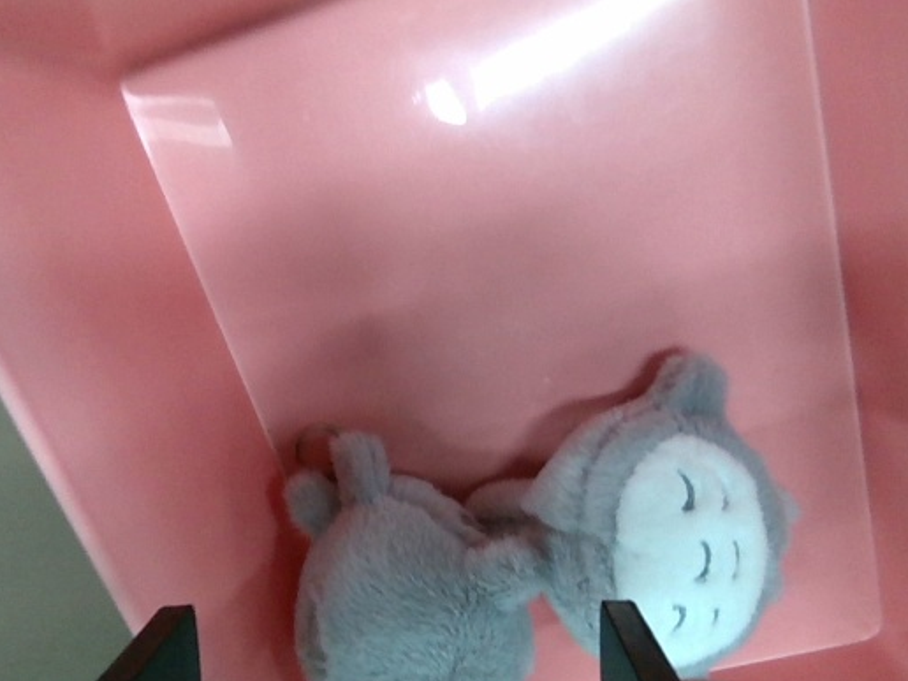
To center on the little grey toy at (653, 509), the arm must translate right.
The separation between the fingertips and the pink bin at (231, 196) measures 6.0 inches.
The little grey toy at (653, 509) lies ahead of the gripper tips, along the gripper axis, by 1.7 inches.
